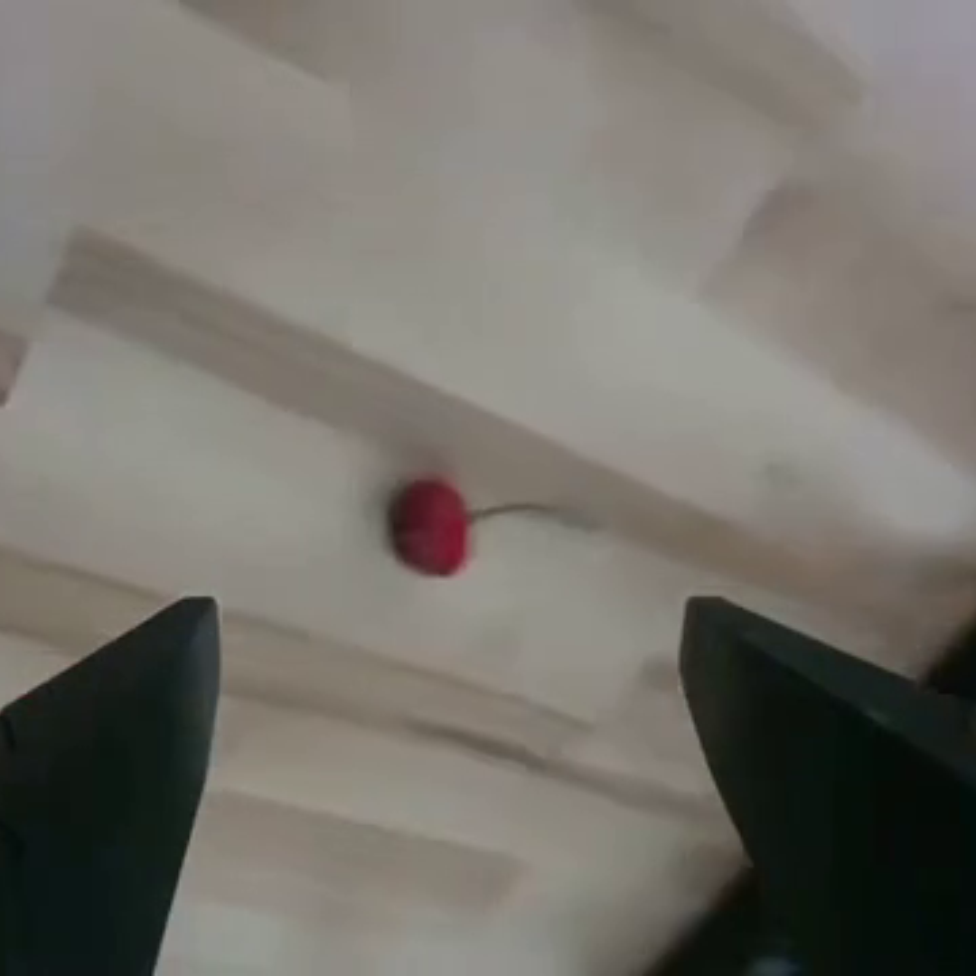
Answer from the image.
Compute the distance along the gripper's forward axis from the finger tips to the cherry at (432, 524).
About 8.9 cm.
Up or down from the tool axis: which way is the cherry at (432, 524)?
Down.
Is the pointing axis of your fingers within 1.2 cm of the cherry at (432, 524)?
No.
